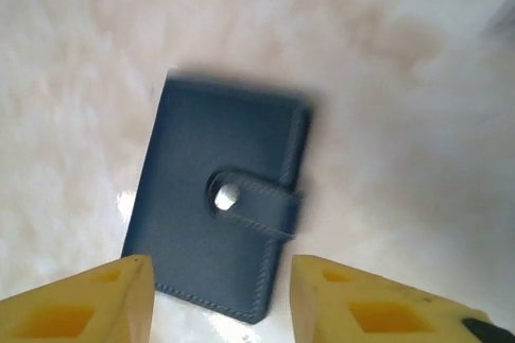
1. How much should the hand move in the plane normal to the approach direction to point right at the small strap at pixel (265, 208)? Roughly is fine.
right by 2 centimetres; down by 4 centimetres
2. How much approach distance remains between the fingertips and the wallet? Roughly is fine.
9 centimetres
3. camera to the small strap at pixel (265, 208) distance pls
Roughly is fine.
19 centimetres
